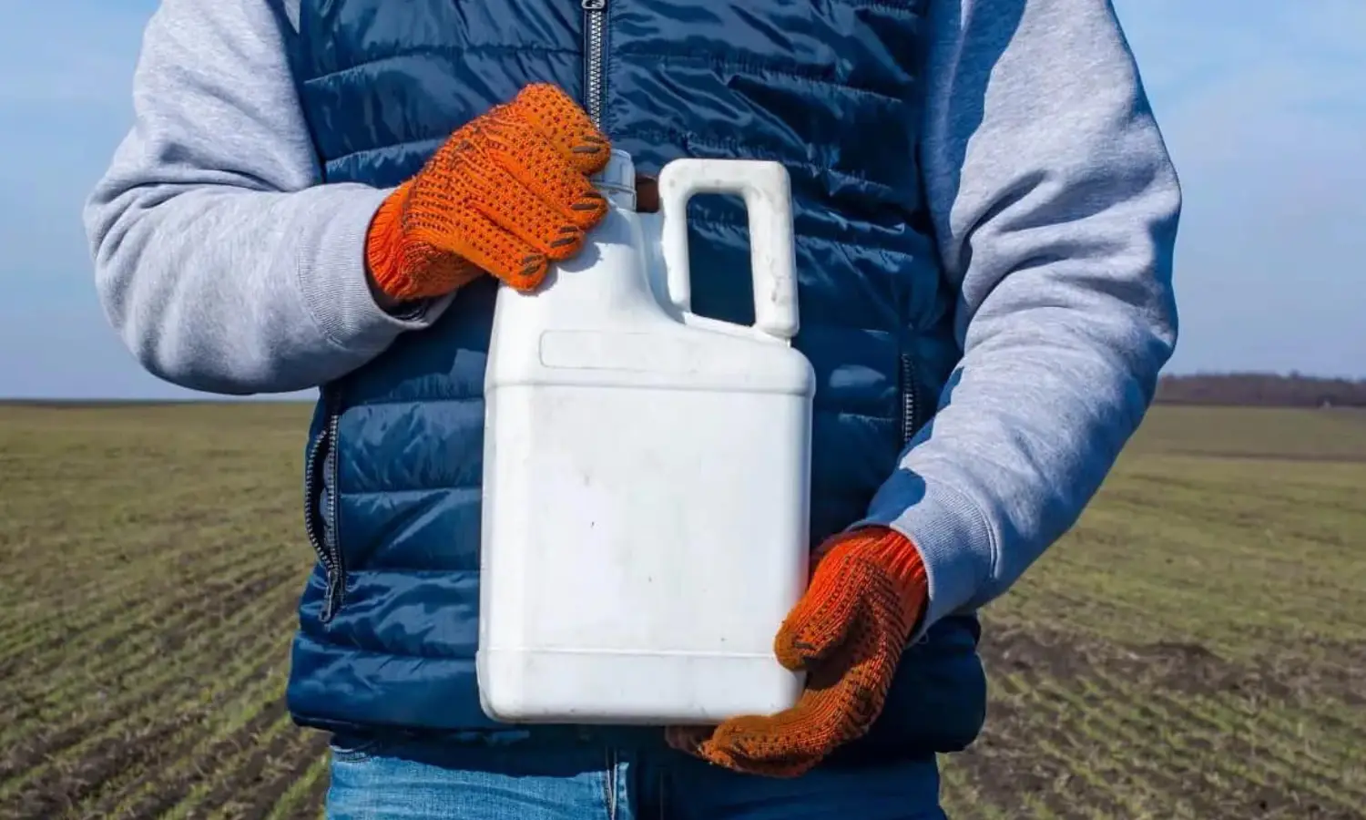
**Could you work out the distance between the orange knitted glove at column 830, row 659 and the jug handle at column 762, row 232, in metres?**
0.251 metres.

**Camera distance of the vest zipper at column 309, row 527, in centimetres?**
166.8 centimetres.

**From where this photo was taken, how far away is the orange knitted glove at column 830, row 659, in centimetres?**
148.4 centimetres.

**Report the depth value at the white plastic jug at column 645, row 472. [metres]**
1.475 metres.

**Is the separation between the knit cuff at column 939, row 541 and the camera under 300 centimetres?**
Yes.

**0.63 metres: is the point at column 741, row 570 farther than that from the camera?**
Yes.

